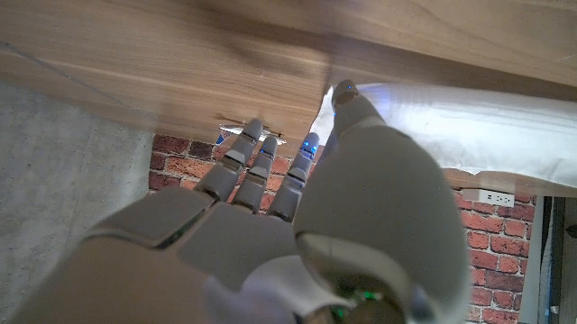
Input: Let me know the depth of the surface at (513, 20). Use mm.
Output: The depth is 107 millimetres.
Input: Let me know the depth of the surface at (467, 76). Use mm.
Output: The depth is 157 millimetres.
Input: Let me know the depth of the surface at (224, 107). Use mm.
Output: The depth is 329 millimetres.
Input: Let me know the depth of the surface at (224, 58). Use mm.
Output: The depth is 188 millimetres.
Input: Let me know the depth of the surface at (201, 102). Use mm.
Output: The depth is 321 millimetres.
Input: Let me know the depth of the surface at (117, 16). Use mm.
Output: The depth is 157 millimetres.
